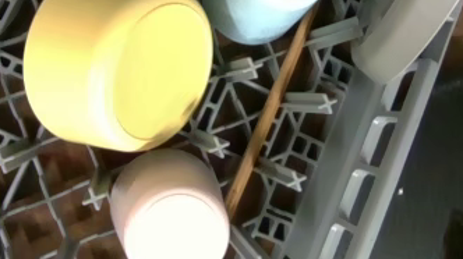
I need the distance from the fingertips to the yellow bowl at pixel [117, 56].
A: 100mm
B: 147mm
B
